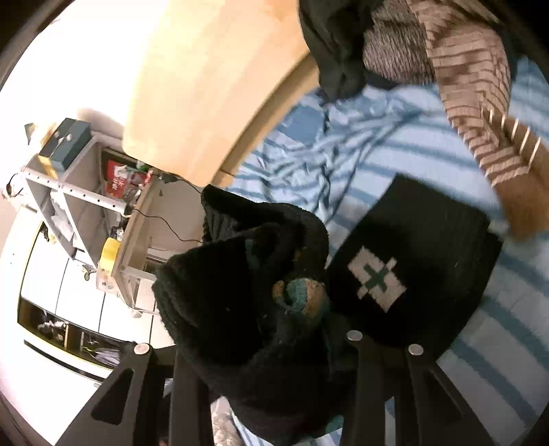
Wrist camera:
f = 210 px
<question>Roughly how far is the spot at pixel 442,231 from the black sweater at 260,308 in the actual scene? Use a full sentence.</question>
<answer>The spot at pixel 442,231 and the black sweater at 260,308 sit about 153mm from each other.</answer>
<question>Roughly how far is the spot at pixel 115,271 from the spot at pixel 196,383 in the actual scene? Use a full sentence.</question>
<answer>The spot at pixel 115,271 and the spot at pixel 196,383 sit about 631mm from each other.</answer>
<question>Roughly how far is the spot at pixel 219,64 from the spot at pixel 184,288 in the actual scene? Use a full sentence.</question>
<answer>The spot at pixel 219,64 and the spot at pixel 184,288 sit about 416mm from each other.</answer>
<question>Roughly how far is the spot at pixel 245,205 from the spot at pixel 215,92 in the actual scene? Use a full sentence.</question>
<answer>The spot at pixel 245,205 and the spot at pixel 215,92 sit about 356mm from each other.</answer>
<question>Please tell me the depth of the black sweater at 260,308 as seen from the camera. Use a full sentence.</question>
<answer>The camera's distance to the black sweater at 260,308 comes out to 85mm.</answer>
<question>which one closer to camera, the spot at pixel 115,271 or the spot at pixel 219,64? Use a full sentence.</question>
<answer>In this photo, of the spot at pixel 115,271 and the spot at pixel 219,64, the one closer to the camera is the spot at pixel 219,64.</answer>
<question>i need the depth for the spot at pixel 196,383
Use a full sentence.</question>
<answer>The distance between the lens and the spot at pixel 196,383 is 54mm.</answer>
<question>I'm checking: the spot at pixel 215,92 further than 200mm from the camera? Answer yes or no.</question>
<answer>Yes.</answer>
